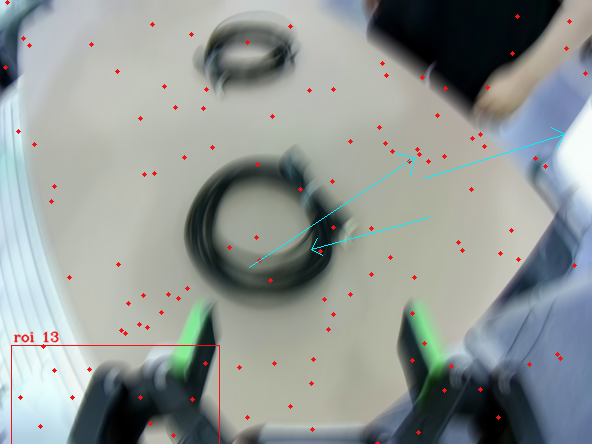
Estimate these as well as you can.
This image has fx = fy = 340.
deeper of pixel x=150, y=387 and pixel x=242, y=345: pixel x=242, y=345
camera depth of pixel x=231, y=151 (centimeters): 39.9
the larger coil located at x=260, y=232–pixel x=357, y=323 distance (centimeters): 13.8
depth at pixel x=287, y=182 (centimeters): 37.0
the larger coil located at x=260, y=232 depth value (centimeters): 35.8
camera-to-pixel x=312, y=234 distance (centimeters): 35.5
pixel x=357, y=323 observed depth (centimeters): 32.3
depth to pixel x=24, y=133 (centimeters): 41.1
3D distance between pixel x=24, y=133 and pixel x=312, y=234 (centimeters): 50.8
